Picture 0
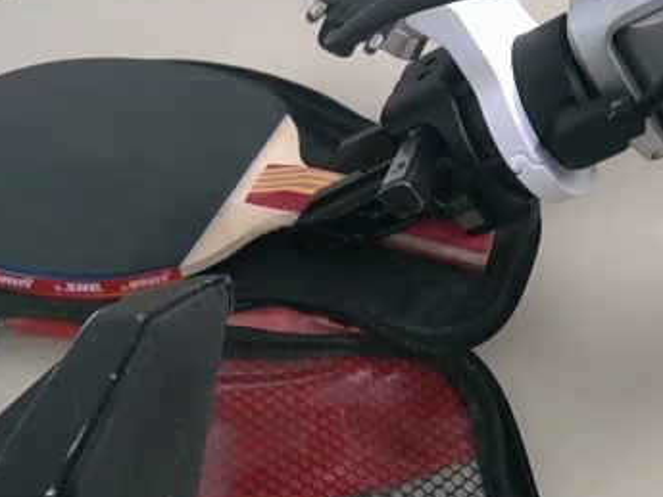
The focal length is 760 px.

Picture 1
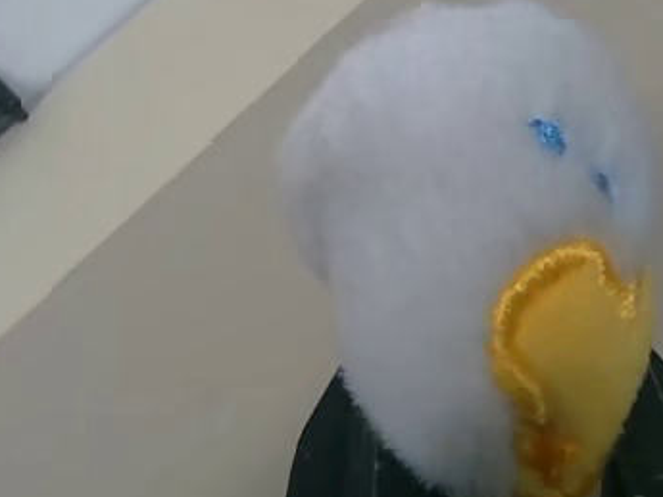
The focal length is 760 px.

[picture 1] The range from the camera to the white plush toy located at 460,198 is 6.1 cm.
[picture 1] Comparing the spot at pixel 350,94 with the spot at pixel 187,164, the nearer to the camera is the spot at pixel 350,94.
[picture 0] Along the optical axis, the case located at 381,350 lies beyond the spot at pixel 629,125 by 5.5 cm.
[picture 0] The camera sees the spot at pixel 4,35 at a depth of 50.2 cm.
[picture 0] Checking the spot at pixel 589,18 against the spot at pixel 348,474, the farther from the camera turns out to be the spot at pixel 348,474.
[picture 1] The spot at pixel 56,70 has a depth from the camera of 52.3 cm.
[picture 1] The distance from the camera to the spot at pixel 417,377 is 6.0 cm.
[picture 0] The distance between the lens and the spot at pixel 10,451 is 6.6 cm.
